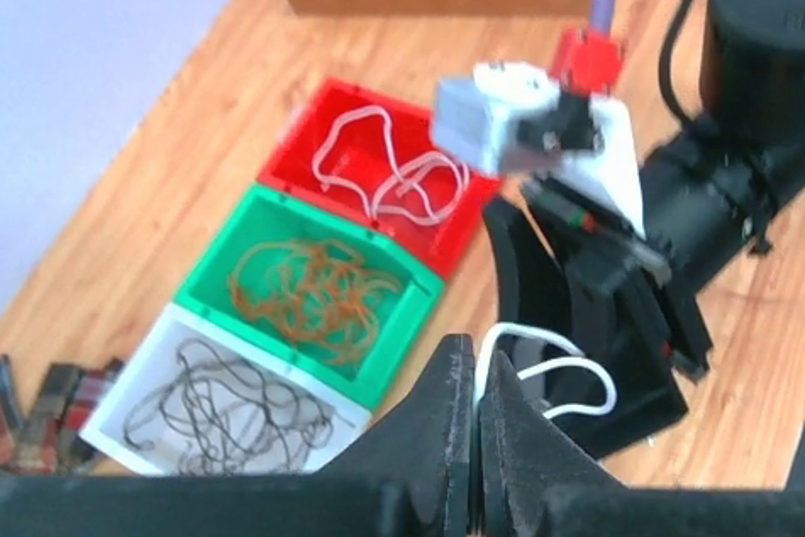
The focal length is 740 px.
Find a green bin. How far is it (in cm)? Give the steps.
Location: (417, 297)
Opposite edges: (217, 234), (412, 343)
Size in pixels = √((412 - 217)² + (343 - 234)²) = 223 px
Physical size ≈ 18.6 cm
Distance = focal length × physical size / size in pixels = 740 × 18.6 / 223 = 61.7 cm
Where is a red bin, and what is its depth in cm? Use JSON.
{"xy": [305, 132], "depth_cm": 65.2}
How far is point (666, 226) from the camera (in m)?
0.283
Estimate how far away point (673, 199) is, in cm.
28.7
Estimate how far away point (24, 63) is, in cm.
64.5
